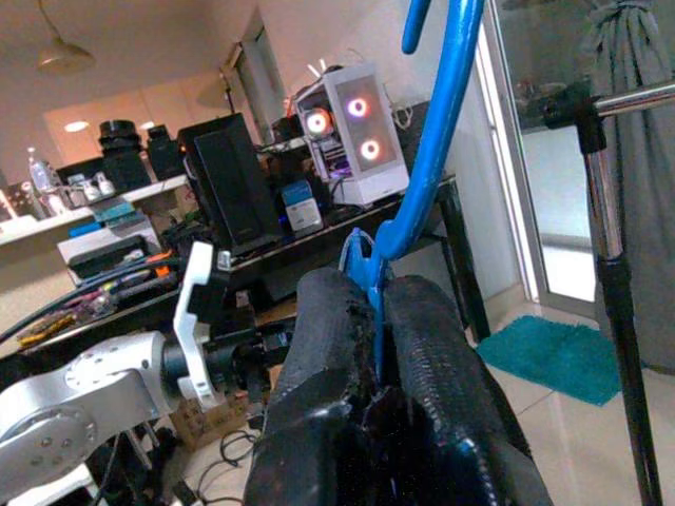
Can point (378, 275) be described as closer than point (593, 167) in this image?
Yes

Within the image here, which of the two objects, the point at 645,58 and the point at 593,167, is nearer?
the point at 593,167

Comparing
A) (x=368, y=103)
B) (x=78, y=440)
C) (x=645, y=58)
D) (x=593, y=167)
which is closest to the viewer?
(x=78, y=440)

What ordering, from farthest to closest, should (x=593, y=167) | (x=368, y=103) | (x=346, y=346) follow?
1. (x=368, y=103)
2. (x=593, y=167)
3. (x=346, y=346)

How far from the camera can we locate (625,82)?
1009mm

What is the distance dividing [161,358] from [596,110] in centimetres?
45.1

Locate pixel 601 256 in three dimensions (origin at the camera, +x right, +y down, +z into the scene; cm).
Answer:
(29.6, 1.1, 47.2)

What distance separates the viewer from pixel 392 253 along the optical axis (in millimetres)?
82

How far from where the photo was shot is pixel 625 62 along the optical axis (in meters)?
1.004

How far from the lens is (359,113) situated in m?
1.411

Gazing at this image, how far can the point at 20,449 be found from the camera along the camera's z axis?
26.1 cm

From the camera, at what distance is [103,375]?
0.301 meters

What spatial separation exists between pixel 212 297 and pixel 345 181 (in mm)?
1262

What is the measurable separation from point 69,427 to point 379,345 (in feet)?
0.954

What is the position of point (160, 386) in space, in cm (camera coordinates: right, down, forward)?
(-12.9, 10.3, 31.1)

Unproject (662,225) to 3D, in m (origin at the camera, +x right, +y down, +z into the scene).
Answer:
(0.789, -0.051, 1.024)

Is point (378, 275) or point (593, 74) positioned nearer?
point (378, 275)

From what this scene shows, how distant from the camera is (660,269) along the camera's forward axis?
3.484 feet

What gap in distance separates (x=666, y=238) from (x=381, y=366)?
1.242 m

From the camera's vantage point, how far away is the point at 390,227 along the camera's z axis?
0.267 feet

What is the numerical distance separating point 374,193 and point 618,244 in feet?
3.389

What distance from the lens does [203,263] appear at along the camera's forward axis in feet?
0.992

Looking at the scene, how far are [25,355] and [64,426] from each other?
1.082 m
